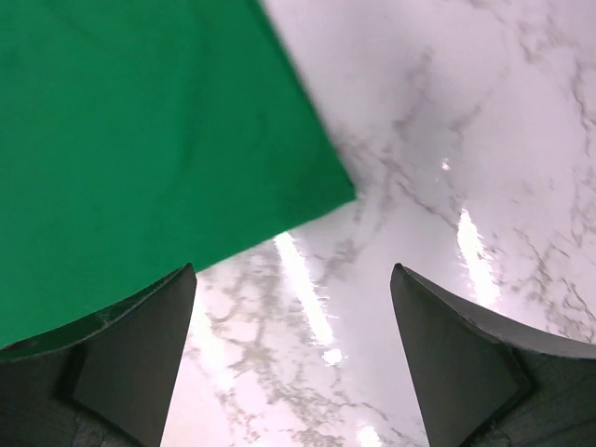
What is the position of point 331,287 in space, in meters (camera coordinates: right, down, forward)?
(0.020, 0.036, 0.208)

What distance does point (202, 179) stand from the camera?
0.216m

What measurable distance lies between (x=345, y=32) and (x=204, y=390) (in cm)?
23.7

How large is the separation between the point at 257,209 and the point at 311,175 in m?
0.038

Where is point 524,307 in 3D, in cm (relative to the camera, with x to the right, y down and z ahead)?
(11.5, 4.2, 18.1)

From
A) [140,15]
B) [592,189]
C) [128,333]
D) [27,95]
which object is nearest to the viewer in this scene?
[128,333]

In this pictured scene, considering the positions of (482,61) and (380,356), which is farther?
(380,356)

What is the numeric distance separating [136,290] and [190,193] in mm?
82

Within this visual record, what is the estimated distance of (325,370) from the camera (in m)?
0.220

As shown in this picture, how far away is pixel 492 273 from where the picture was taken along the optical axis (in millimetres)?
182

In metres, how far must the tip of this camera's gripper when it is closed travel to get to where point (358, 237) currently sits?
0.062

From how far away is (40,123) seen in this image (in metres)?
0.242

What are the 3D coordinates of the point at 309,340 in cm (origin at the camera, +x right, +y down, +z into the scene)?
(0.8, 7.0, 21.9)

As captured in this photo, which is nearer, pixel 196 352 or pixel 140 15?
pixel 140 15

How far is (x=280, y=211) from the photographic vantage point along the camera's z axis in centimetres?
20.7

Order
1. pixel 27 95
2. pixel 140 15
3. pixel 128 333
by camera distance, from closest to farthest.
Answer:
pixel 128 333, pixel 140 15, pixel 27 95

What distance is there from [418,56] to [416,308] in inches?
4.79

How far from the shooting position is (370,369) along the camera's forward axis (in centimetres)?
21.1

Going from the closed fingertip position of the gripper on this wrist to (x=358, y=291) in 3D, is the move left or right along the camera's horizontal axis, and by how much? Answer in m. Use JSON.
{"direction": "right", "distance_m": 0.037}

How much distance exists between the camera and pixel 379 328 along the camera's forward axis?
0.671ft

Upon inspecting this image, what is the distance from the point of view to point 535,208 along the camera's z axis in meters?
0.171

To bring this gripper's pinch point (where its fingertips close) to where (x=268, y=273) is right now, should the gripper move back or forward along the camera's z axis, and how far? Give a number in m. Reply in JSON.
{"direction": "forward", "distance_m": 0.068}

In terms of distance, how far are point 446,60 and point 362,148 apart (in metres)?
0.055

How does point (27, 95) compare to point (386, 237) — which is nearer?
point (386, 237)

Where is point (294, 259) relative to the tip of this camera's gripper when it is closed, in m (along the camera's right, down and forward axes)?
(0.001, -0.001, 0.062)

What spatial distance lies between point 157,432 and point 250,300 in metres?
0.117

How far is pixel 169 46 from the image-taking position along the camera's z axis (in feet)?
0.672
